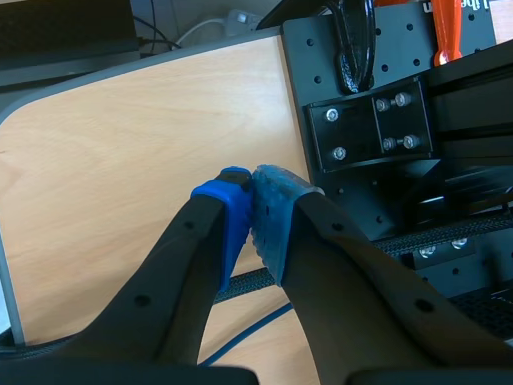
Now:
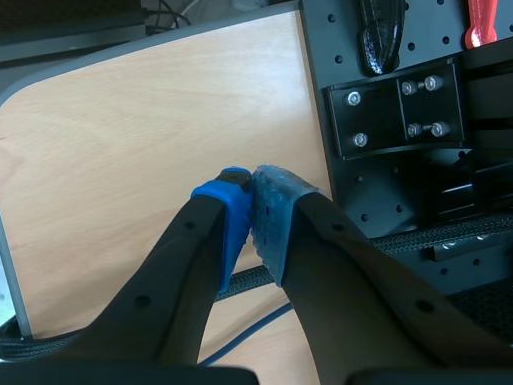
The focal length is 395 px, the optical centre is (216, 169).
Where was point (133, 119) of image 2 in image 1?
[126, 134]
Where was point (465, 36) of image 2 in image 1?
[434, 59]
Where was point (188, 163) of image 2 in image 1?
[178, 176]
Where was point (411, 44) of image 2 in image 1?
[384, 66]
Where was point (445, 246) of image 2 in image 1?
[424, 255]
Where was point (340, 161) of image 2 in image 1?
[321, 174]
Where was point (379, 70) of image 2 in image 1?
[355, 89]
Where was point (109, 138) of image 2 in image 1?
[103, 152]
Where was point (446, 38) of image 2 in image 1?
[417, 60]
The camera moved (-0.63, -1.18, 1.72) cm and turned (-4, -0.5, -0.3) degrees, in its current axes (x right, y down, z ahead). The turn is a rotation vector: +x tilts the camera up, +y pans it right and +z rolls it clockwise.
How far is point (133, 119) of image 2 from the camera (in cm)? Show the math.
Match in image 1: (126, 134)
Lens distortion: small
Without the rotation = (126, 134) rotated by (4, 0.5, 0.3) degrees = (129, 106)
Shift in y = 106 - 119 = -13 px
Pixels from centre = 106 - 169 = -63 px
Depth = (focal length × move down - pixels from centre × move ahead) / shift = (395 × (-1.18) - (-63) × 1.72) / (-13) = (-466.1 - (-108.36)) / (-13) = -357.74 / (-13) = 27.5 cm
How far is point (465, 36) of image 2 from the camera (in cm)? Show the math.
Match in image 1: (434, 59)
Lens distortion: small
Without the rotation = (434, 59) rotated by (4, 0.5, 0.3) degrees = (444, 29)
Shift in x = 444 - 465 = -21 px
Pixels from centre = 444 - 216 = 228 px
Depth = (focal length × move right - pixels from centre × move ahead) / shift = (395 × (-0.63) - 228 × 1.72) / (-21) = (-248.85 - 392.16) / (-21) = -641.01 / (-21) = 30.5 cm
